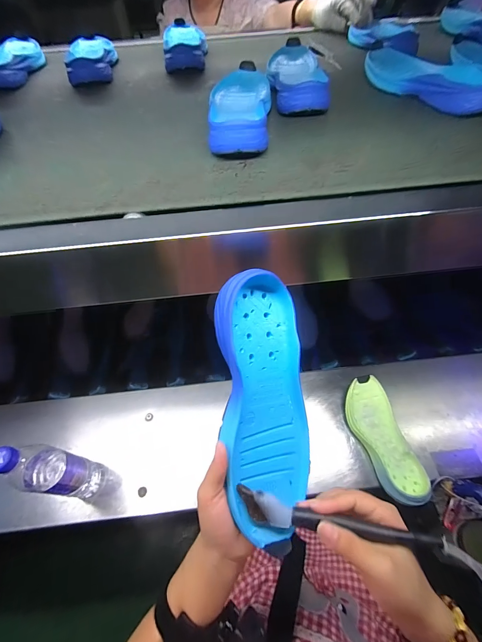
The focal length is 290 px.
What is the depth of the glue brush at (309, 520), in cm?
25.7
